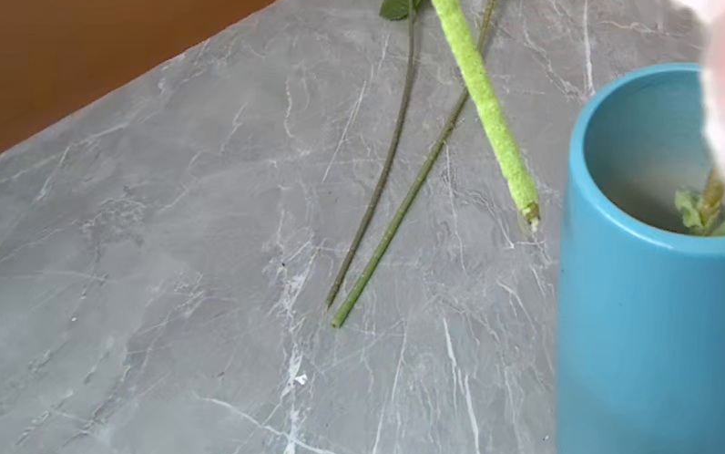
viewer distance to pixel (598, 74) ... 499 millimeters
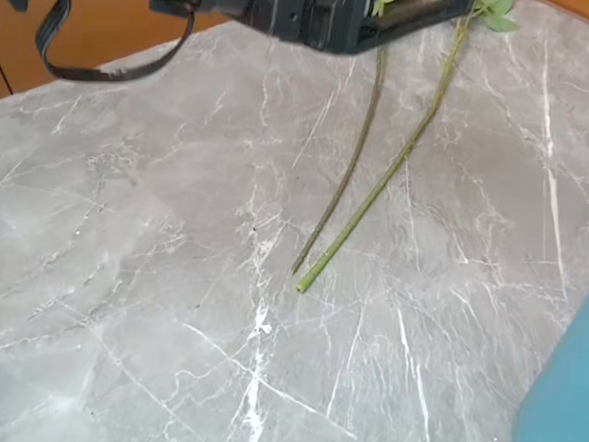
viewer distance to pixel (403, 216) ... 437 millimeters
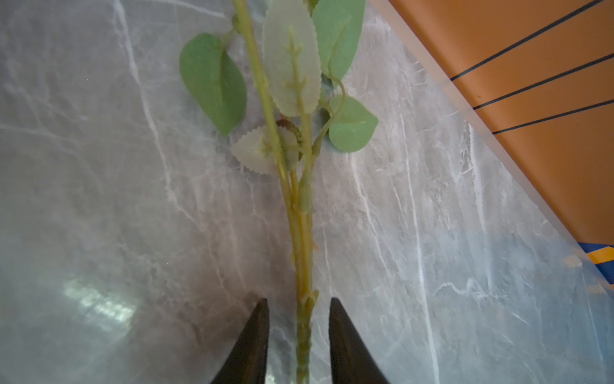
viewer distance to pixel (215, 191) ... 95 millimeters
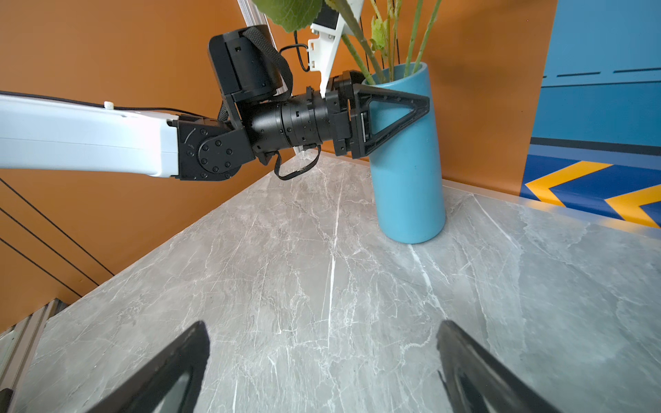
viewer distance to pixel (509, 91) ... 321 millimeters
